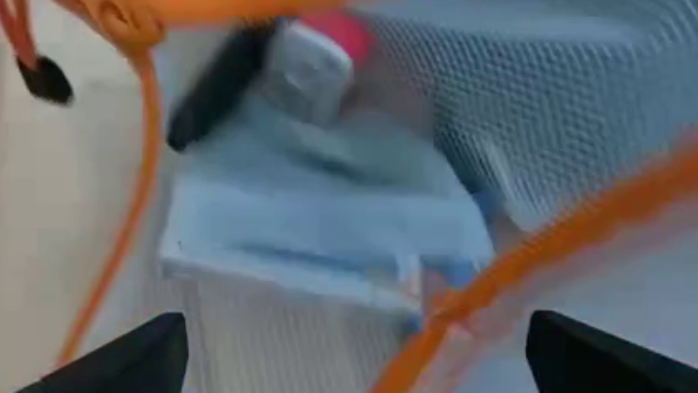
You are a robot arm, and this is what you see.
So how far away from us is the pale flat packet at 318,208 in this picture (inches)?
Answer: 8.2 inches
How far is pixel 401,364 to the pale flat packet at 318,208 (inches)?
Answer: 2.6 inches
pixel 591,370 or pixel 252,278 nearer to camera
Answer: Pixel 591,370
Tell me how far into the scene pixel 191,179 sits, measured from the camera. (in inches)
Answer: 7.9 inches
